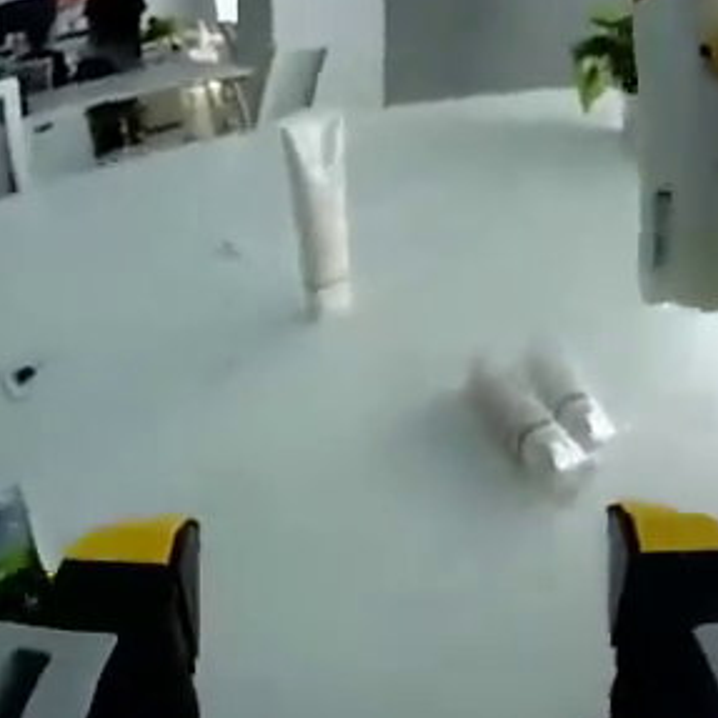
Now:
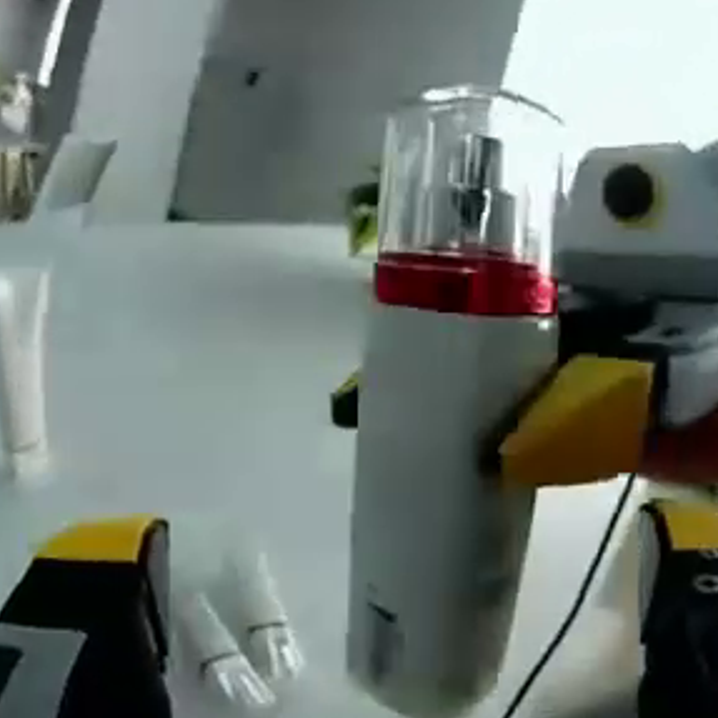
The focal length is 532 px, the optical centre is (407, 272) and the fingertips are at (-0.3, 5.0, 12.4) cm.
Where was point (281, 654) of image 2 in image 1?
[587, 421]
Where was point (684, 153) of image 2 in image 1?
out of view
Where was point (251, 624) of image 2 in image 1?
[560, 398]
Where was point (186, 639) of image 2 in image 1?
[495, 420]
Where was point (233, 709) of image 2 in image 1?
[546, 478]
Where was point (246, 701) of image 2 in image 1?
[562, 463]
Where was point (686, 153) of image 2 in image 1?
out of view
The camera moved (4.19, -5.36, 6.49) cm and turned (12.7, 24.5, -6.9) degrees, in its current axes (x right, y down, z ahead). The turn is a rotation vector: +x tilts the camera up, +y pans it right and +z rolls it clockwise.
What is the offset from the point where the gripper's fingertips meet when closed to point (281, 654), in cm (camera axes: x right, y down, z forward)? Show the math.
In image 1: (587, 421)
Lens distortion: too large to triangulate
Depth by eye ≈ 25.5 cm
Right of the camera ≈ -7.6 cm
Down from the camera ≈ 23.1 cm
From the fingertips = (right, down, depth) - fingertips = (-7.6, 23.1, 25.5) - (-0.3, 5.0, 12.4) = (-7.3, 18.1, 13.1) cm
If I closed now, would that point be between the fingertips? no
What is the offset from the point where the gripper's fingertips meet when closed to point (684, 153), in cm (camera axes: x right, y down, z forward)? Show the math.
In image 1: out of view, so can't triangulate
Depth by eye ≈ 18.6 cm
Right of the camera ≈ 10.9 cm
Down from the camera ≈ -4.7 cm
From the fingertips = (right, down, depth) - fingertips = (10.9, -4.7, 18.6) - (-0.3, 5.0, 12.4) = (11.2, -9.7, 6.2) cm
If I closed now, would that point be between the fingertips? no
